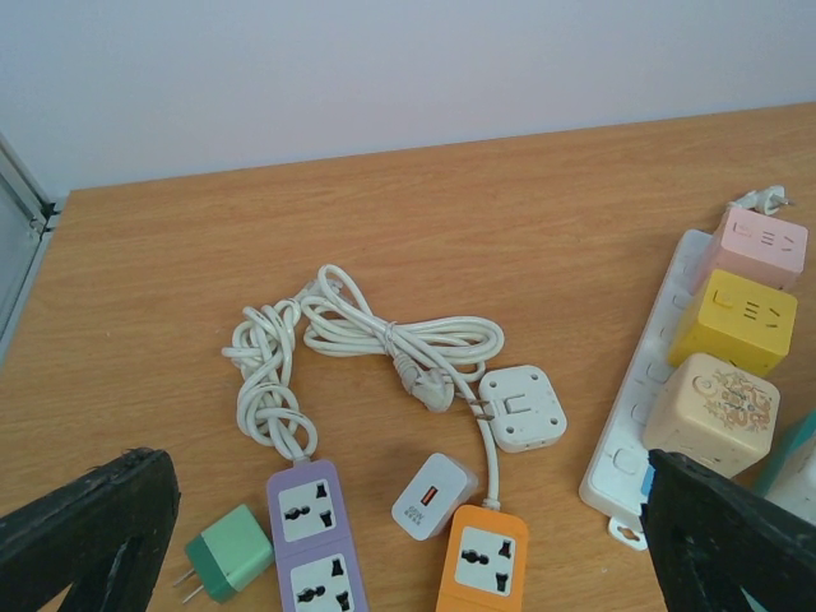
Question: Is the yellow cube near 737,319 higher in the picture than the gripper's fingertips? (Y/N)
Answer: Y.

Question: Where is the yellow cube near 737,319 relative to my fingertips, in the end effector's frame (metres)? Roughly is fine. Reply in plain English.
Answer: The TCP reaches the yellow cube near 737,319 after a tool-frame translation of 0.23 metres to the right, 0.09 metres down and 0.24 metres forward.

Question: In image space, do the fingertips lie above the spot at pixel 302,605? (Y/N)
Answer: Y.

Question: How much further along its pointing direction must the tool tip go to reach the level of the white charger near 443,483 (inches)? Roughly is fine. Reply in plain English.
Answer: Measured along the approach axis, the fingertips are short of the white charger near 443,483 by 6 inches.

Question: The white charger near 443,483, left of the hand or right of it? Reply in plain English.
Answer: In this image, the white charger near 443,483 sits on the gripper's right.

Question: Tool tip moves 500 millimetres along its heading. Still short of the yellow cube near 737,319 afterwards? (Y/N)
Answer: N

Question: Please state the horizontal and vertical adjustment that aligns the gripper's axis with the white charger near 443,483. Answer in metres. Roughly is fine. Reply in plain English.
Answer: The sideways and vertical offset from the gripper's axis to the white charger near 443,483 is 0.02 metres to the right and 0.16 metres down.

